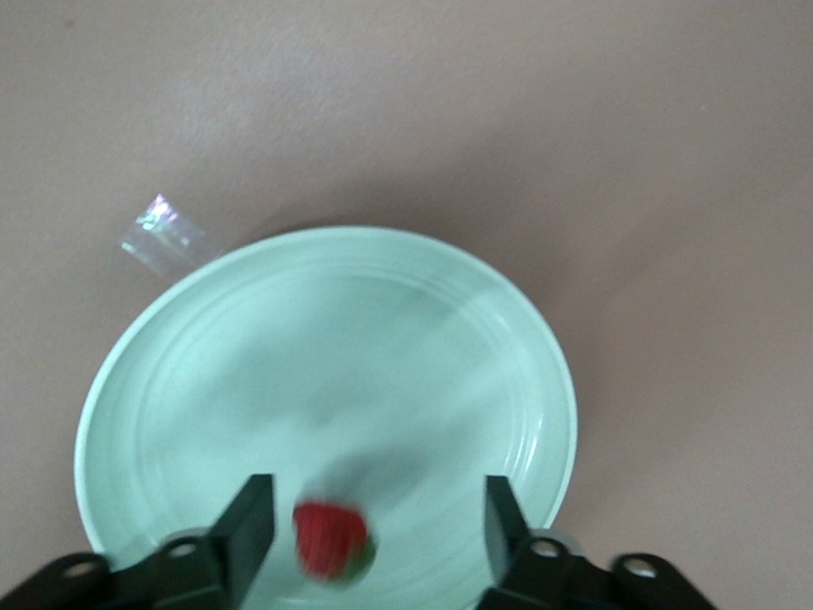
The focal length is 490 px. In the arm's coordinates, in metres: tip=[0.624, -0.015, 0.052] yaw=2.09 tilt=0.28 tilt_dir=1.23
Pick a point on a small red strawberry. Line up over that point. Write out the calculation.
Small red strawberry: at (332, 539)
Going straight down, the gripper lands at: (363, 417)
Gap right in the image: about -0.018 m
Gap up in the image: about -0.031 m
Image right, in the arm's axes = (cos(yaw), sin(yaw)) = (cos(2.09), sin(2.09)) = (-0.496, 0.868)
Image up, in the arm's axes = (-sin(yaw), cos(yaw)) = (-0.868, -0.496)
Move = gap right * image right + gap up * image up = -0.018 * (-0.496, 0.868) + (-0.031) * (-0.868, -0.496) = (0.036, 0.000) m
Goal = tip + move = (0.624, -0.015) + (0.036, 0.000) = (0.660, -0.015) m
Distance to move = sqrt(0.036^2 + 0.000^2) = 0.036 m
Lined up before moving (within 0.02 m)? 0.036 >= 0.02, so no
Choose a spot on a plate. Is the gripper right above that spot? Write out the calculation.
Plate: at (316, 381)
Going straight down, the gripper lands at: (363, 417)
Gap right in the image: about -0.019 m
Gap up in the image: about 0.020 m
Image right, in the arm's axes = (cos(yaw), sin(yaw)) = (cos(2.09), sin(2.09)) = (-0.496, 0.868)
Image up, in the arm's axes = (-sin(yaw), cos(yaw)) = (-0.868, -0.496)
Move = gap right * image right + gap up * image up = -0.019 * (-0.496, 0.868) + 0.020 * (-0.868, -0.496) = (-0.008, -0.026) m
Goal = tip + move = (0.624, -0.015) + (-0.008, -0.026) = (0.616, -0.041) m
Distance to move = sqrt((-0.008)^2 + (-0.026)^2) = 0.027 m
Lined up (within 0.02 m)? 0.027 >= 0.02, so no
